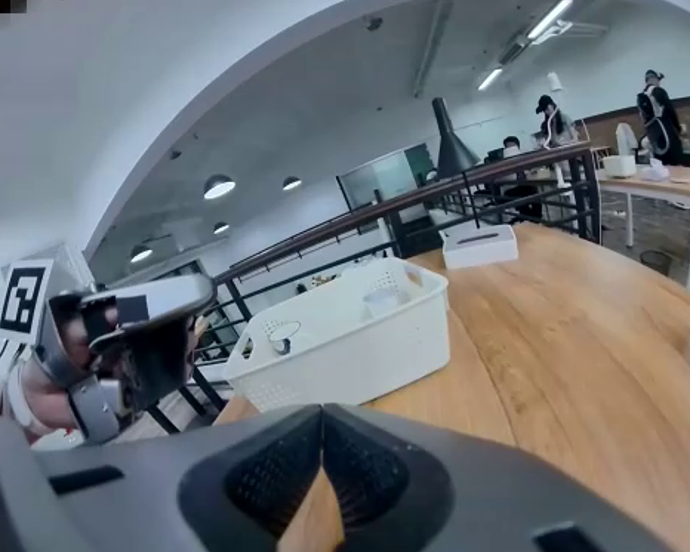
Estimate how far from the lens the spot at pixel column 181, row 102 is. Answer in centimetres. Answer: 107.1
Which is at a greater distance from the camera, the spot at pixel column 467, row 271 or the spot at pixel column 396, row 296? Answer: spot at pixel column 467, row 271
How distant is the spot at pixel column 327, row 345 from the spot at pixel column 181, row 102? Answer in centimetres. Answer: 184.7
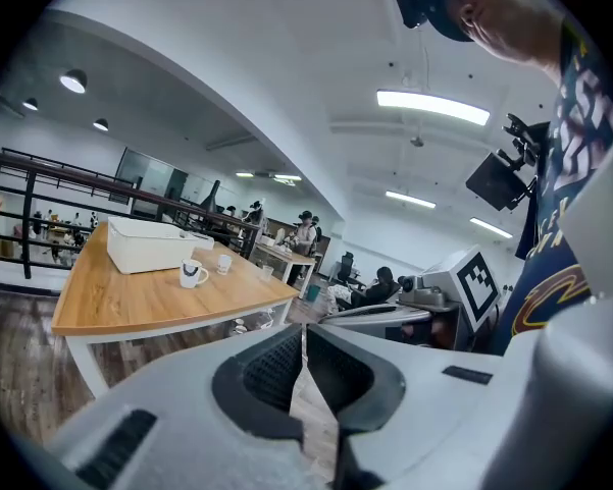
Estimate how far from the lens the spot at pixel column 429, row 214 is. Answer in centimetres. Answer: 388.3
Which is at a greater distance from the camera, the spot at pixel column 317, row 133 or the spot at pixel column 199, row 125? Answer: spot at pixel column 199, row 125
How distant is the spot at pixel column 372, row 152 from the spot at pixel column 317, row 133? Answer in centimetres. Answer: 136.0
